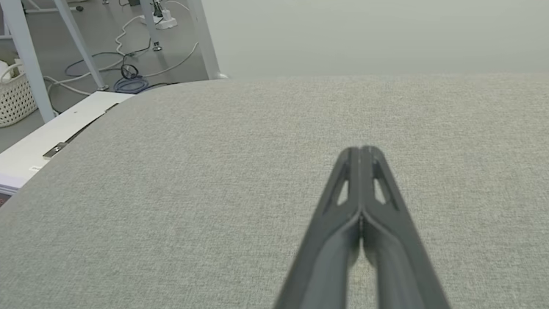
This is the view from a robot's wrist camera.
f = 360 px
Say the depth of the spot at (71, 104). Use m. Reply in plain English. In camera coordinates, the spot at (71, 104) has a depth of 1.383 metres.
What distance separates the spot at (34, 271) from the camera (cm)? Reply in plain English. The z-distance from the camera to the spot at (34, 271) is 29.8 centimetres.
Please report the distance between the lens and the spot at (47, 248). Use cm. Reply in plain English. Measured from the camera, the spot at (47, 248) is 31.3 centimetres away.
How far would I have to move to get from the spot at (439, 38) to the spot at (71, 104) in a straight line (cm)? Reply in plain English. The vector from the spot at (439, 38) to the spot at (71, 104) has a length of 126.4 centimetres.
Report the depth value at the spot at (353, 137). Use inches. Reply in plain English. Looking through the camera, the spot at (353, 137) is about 13.3 inches away.
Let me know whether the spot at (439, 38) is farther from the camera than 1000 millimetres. No
